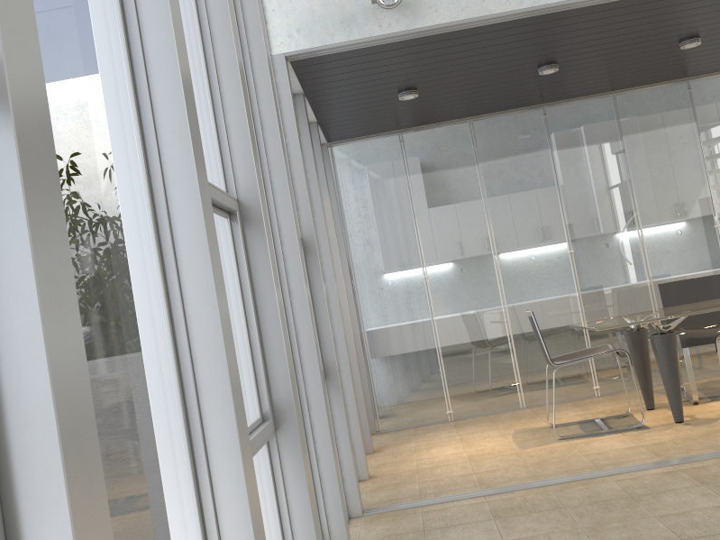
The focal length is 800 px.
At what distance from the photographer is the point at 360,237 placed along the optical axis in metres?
7.38

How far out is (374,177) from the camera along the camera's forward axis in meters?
7.37

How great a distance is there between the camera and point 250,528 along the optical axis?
1831 millimetres

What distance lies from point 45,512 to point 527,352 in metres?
6.62

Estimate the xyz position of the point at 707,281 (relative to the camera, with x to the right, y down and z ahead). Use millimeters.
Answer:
(2876, 96, 6603)

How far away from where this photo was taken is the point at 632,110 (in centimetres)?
729

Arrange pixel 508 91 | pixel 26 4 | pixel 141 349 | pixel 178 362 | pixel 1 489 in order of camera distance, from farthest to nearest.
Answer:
1. pixel 508 91
2. pixel 178 362
3. pixel 141 349
4. pixel 26 4
5. pixel 1 489

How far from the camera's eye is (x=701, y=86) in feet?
23.7

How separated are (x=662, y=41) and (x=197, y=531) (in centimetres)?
527

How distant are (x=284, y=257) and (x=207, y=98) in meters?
1.10

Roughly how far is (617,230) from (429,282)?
1.78 m

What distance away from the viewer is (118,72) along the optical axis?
5.85ft

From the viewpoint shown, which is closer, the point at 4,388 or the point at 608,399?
the point at 4,388

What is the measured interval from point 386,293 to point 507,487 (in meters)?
2.99

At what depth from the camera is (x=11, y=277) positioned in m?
0.95

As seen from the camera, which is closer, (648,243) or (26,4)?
(26,4)

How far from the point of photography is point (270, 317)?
9.07 ft

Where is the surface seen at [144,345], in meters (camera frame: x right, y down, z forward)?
(-0.44, 0.16, 1.65)

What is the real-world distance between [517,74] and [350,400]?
2.76 metres

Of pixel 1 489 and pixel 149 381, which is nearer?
pixel 1 489

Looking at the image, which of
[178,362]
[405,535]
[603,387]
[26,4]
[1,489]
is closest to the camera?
[1,489]

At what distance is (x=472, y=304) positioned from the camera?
7288 mm

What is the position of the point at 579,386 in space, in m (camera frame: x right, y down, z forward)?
(1.97, 1.04, 7.20)
